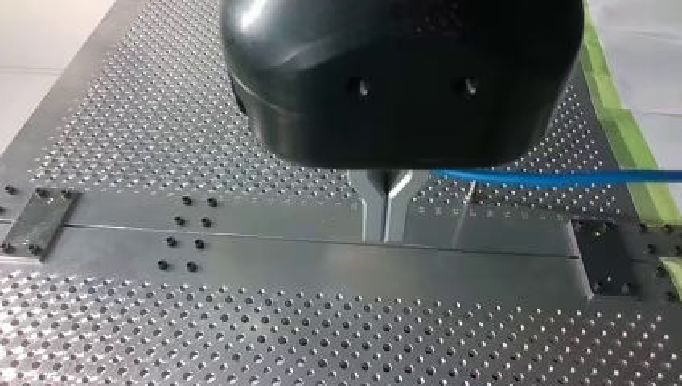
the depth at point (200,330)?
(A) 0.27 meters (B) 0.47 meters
B
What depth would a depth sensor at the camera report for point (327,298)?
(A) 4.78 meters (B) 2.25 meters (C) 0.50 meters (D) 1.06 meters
C
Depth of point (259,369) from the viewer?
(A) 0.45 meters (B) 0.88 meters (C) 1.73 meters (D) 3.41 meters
A
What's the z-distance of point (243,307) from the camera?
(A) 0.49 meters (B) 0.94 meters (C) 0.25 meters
A
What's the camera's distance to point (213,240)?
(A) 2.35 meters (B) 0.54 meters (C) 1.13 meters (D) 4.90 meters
B
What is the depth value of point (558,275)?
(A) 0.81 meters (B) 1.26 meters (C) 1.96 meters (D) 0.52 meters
D
